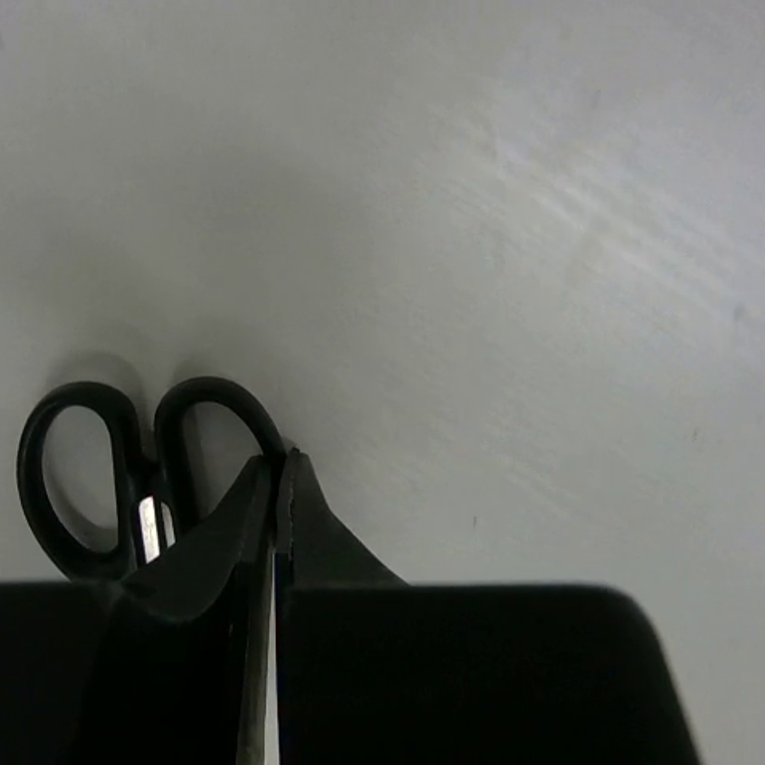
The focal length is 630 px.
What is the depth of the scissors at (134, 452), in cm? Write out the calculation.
Actual size: about 6.2 cm
Edges: (30, 526), (235, 382)
Size in the image = sqrt((235 - 30)^2 + (526 - 382)^2) = 251 px
Distance from the camera = focal length * actual size / size in the image = 630 * 6.2 / 251 = 15.6 cm
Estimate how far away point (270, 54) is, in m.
0.13
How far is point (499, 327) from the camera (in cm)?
13.9
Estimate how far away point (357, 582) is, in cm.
7.5
